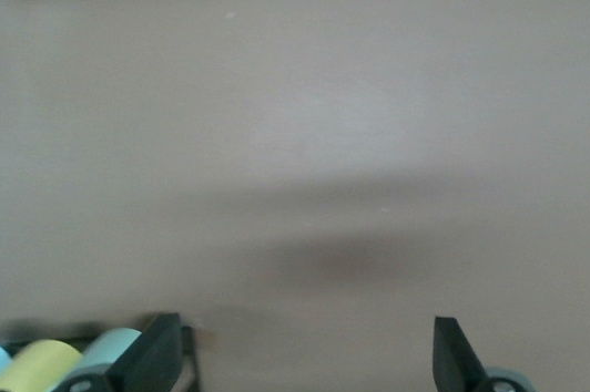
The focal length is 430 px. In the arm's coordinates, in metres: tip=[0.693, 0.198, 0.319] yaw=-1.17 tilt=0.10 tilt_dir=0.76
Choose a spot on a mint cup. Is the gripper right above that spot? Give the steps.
Mint cup: pixel (110, 349)
Going straight down, the gripper lands at: (338, 217)
Error right in the image ≈ -0.206 m
Error up in the image ≈ -0.106 m
Image right, in the arm's axes = (cos(yaw), sin(yaw)) = (cos(-1.17), sin(-1.17)) = (0.390, -0.921)
Image up, in the arm's axes = (-sin(yaw), cos(yaw)) = (0.921, 0.390)
Move = error right × image right + error up × image up = -0.206 × (0.390, -0.921) + (-0.106) × (0.921, 0.390) = (-0.178, 0.148) m
Target = tip + move = (0.693, 0.198) + (-0.178, 0.148) = (0.515, 0.346) m
Distance to move = √((-0.178)² + 0.148²) = 0.231 m
Lined up (within 0.02 m)? 0.231 ≥ 0.02, so no
